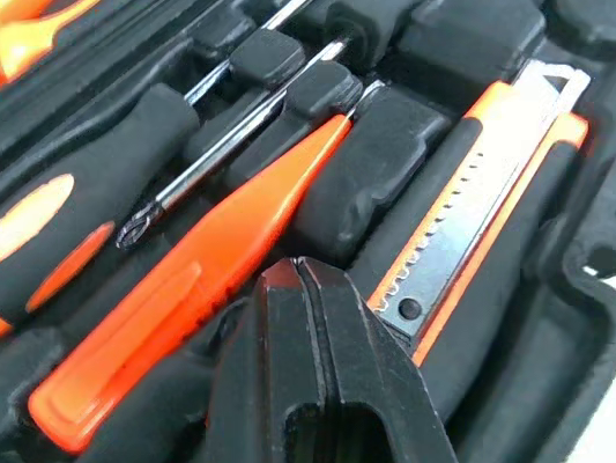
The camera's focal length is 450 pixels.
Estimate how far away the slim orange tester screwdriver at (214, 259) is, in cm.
10.6
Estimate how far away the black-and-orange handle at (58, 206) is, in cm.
11.2
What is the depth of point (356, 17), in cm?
12.5
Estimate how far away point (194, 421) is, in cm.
8.6
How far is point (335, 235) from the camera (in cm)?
10.3
